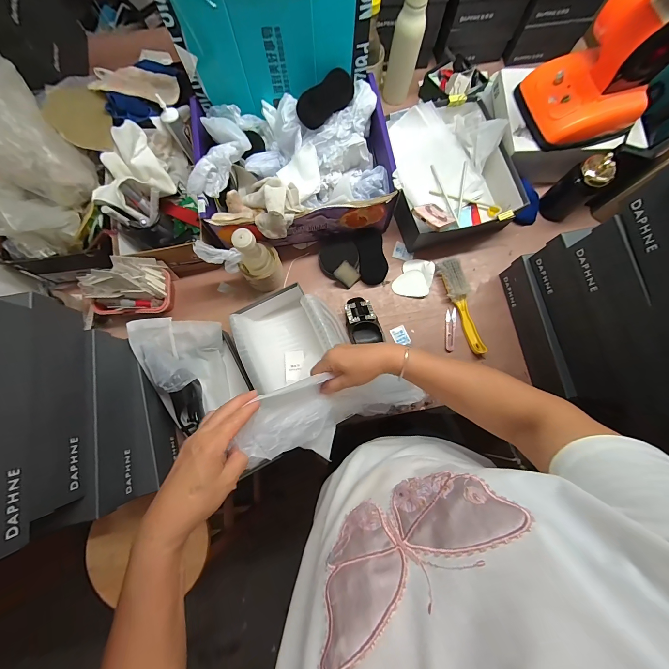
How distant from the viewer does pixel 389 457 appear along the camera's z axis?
431mm

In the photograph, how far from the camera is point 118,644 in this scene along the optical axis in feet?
0.830

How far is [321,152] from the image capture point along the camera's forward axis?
63.4cm

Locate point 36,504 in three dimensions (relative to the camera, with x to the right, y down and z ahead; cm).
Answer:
(-37.2, 21.2, 37.3)

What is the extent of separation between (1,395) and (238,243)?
1.224 feet

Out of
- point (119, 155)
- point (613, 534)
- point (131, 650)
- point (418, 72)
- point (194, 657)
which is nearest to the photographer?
point (613, 534)

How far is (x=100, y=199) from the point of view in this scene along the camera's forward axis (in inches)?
23.59

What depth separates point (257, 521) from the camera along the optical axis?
1180 millimetres

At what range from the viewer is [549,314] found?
0.589 m

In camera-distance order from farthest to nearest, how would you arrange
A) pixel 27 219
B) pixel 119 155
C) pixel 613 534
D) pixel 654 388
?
pixel 119 155 > pixel 27 219 > pixel 654 388 > pixel 613 534

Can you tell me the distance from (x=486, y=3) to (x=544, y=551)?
105.0 centimetres

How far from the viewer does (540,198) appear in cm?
73.1

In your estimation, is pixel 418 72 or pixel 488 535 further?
pixel 418 72

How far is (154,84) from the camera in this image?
0.641 meters

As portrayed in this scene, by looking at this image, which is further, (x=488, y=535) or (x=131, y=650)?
(x=131, y=650)

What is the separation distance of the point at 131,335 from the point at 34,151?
0.365 meters

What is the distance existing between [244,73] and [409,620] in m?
0.850

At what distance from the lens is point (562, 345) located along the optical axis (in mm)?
573

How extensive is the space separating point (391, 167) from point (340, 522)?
2.030 ft

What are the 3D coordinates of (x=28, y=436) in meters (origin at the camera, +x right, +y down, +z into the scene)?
(-0.389, 0.130, 0.379)

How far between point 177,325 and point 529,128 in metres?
0.865

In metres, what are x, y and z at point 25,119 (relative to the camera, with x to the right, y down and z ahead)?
(-0.548, -0.381, 0.529)

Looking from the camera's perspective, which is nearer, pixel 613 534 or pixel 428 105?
pixel 613 534
